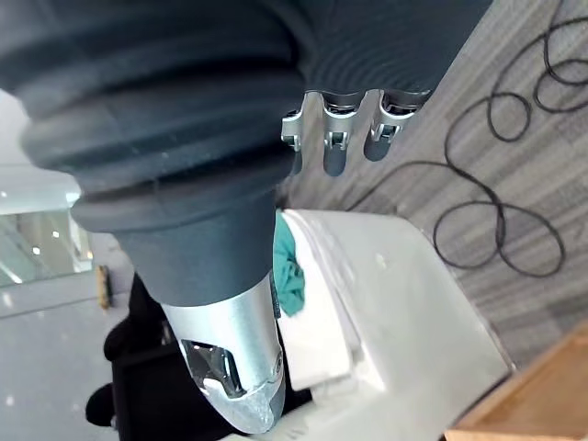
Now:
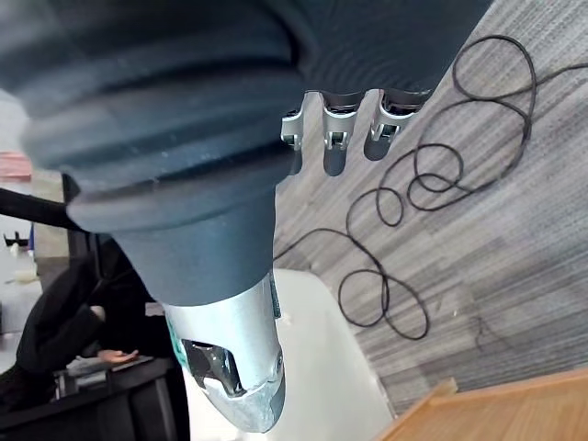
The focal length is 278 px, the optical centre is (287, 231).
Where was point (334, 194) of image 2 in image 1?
[427, 117]
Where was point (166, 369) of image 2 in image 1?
hidden
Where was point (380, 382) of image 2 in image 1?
[491, 329]
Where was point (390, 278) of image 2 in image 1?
[507, 207]
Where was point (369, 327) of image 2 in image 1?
[476, 269]
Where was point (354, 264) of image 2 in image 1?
[455, 197]
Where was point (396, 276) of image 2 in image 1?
[517, 202]
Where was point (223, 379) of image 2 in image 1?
on the gripper
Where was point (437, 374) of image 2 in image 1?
[573, 315]
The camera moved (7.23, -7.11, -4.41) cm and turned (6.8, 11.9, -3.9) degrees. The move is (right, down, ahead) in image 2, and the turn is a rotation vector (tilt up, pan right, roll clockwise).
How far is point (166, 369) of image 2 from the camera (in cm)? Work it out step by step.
In image 1: hidden, so can't triangulate
Depth by eye ≈ 101.1 cm
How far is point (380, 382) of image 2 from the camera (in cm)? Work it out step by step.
In image 1: (491, 329)
Lens distortion: small
Corrected for the turn = (491, 329) rotated by (-6.8, -11.9, 3.9) degrees = (413, 365)
Shift in x = 413 - 380 = 33 px
Pixels from centre = 413 - 287 = 126 px
Depth = (focal length · move right - pixels from centre · move ahead) / shift = (278 · 7.23 - 126 · (-4.41)) / 33 = (2009.94 - (-555.66)) / 33 = 2565.6 / 33 = 77.7 cm
